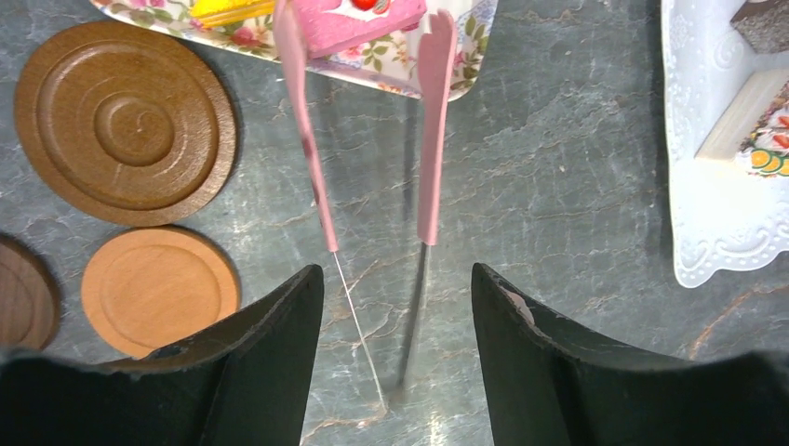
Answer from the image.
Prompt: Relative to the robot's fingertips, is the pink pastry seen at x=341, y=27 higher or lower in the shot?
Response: Higher.

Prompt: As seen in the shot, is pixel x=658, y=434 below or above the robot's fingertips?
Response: Below.

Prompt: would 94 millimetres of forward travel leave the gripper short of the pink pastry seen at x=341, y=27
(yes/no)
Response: Yes.

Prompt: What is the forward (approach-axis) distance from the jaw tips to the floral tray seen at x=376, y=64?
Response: 144 millimetres.

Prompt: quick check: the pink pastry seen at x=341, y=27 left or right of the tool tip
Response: Left.

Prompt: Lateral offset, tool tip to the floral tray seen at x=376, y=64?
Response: 12 millimetres to the left.

